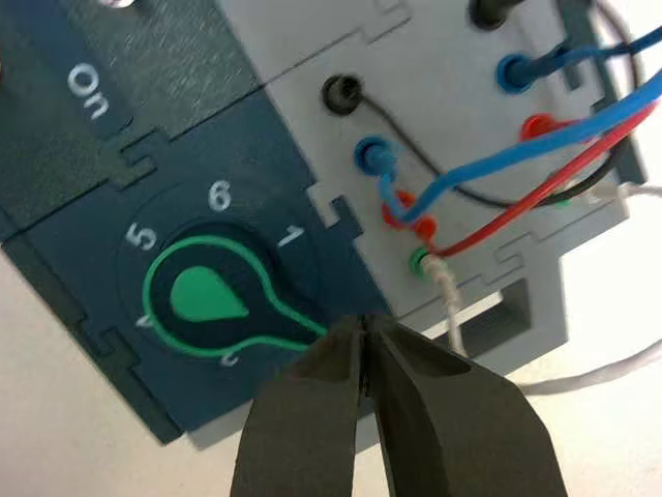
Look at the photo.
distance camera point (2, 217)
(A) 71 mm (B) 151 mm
(B) 151 mm

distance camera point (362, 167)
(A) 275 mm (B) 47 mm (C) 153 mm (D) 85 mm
(C) 153 mm

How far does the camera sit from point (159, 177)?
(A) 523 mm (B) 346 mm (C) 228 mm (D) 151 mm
(D) 151 mm

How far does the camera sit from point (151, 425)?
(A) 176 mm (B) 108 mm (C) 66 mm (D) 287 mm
(A) 176 mm

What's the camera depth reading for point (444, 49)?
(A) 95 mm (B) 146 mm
(B) 146 mm

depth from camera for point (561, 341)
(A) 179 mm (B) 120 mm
(A) 179 mm

